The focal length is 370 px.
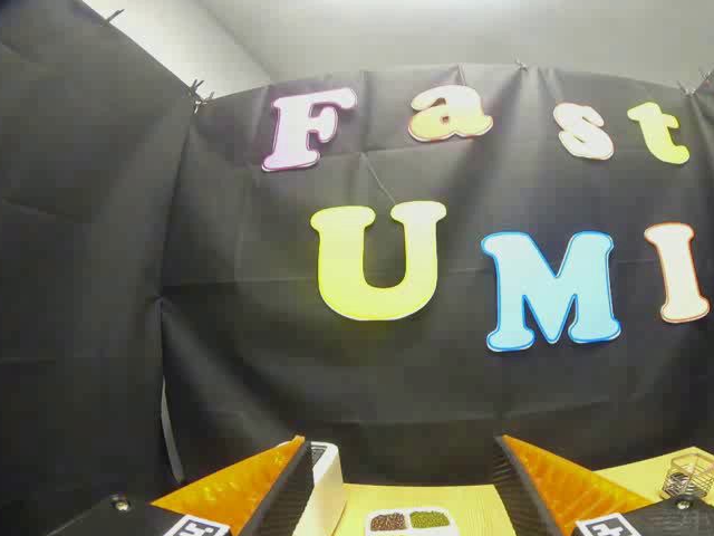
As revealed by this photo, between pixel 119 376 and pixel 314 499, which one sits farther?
pixel 119 376

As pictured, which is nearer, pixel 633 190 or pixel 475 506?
pixel 475 506

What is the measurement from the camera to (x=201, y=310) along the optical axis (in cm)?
88.1

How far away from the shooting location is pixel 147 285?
2.901ft

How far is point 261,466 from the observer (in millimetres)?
117

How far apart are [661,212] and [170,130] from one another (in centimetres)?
151.7

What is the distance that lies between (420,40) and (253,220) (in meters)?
1.776

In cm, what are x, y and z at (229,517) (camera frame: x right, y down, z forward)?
(-4.2, 8.2, 7.9)

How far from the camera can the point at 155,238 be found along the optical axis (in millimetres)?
935

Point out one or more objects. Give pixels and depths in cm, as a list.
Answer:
- white cup (321, 509): 43.7 cm

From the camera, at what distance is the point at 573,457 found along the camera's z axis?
0.640 metres

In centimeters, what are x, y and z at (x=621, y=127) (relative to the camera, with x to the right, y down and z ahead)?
(80.0, -53.9, 84.7)

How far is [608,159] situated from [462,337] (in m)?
0.729

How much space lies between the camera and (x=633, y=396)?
0.648 metres

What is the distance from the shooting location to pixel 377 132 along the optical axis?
3.139ft

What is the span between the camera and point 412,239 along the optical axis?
0.838m

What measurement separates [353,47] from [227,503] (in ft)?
8.228

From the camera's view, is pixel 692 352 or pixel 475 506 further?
pixel 692 352
